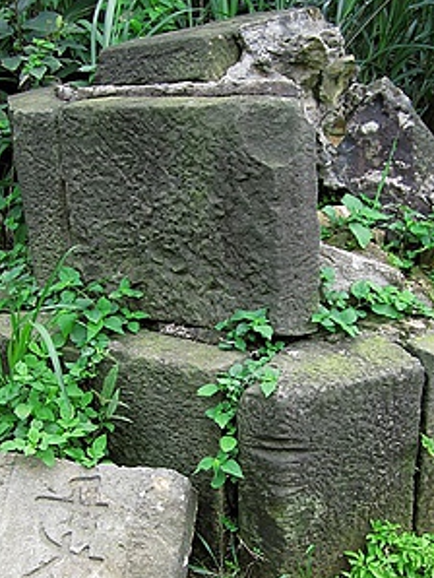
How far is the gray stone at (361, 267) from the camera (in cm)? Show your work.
Edge pixels: (319, 263), (404, 285)
Physical span ≈ 23.9 cm
Span in pixels = √((404 - 319)² + (285 - 263)²) = 88 px
Focal length ≈ 850 px
Depth = focal length × physical span / span in pixels = 850 × 23.9 / 88 = 230.9 cm
